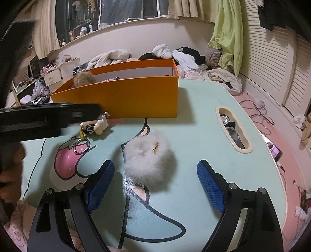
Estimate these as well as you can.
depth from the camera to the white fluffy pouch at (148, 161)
9.7 cm
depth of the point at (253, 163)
10.4 cm
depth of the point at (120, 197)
9.5 cm
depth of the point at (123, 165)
12.3 cm
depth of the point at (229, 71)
75.0 cm
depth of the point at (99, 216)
7.9 cm
